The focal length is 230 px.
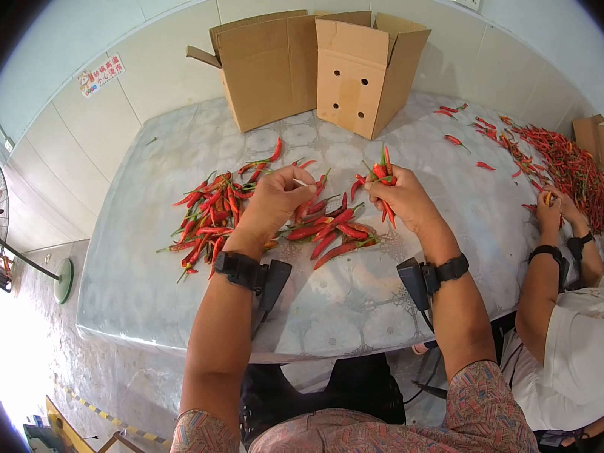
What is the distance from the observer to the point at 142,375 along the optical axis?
32.24 inches

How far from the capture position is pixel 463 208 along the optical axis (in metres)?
0.381

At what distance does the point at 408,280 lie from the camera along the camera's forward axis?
0.271m

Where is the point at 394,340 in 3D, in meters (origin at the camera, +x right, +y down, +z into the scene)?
(0.132, 0.164, 0.286)

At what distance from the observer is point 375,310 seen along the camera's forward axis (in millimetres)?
307

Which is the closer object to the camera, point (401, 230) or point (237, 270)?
point (237, 270)

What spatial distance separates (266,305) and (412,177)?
266 millimetres

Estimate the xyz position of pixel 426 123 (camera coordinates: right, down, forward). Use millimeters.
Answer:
(333, -286, 520)

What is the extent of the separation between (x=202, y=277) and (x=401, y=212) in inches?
12.45

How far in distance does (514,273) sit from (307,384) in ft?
2.929

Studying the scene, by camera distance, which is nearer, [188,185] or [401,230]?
[401,230]

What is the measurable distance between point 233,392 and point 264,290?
14.4 centimetres

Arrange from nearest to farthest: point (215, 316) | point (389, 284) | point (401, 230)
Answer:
point (215, 316), point (389, 284), point (401, 230)

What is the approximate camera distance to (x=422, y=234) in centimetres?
28.3

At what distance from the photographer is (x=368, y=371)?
0.460 meters

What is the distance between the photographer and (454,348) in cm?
22.5

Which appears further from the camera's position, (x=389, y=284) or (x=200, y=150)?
(x=200, y=150)

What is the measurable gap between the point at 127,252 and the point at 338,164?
18.58 inches

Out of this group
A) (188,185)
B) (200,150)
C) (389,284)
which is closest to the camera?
(389,284)

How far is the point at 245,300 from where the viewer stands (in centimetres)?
27.5

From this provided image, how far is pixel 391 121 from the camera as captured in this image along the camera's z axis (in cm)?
51.8

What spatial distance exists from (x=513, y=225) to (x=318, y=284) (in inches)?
17.74

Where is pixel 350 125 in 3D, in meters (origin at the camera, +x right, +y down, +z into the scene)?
(0.106, -0.230, 0.481)
